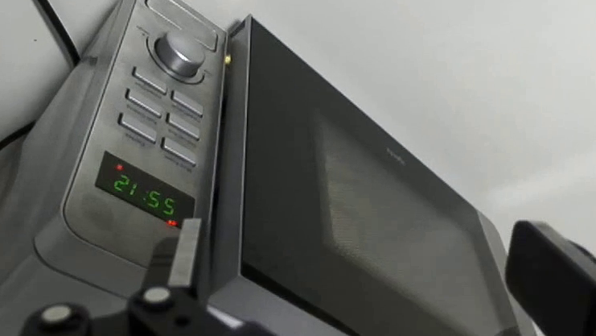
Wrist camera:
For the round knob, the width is three centimetres.
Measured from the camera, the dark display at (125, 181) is twenty-seven centimetres away.
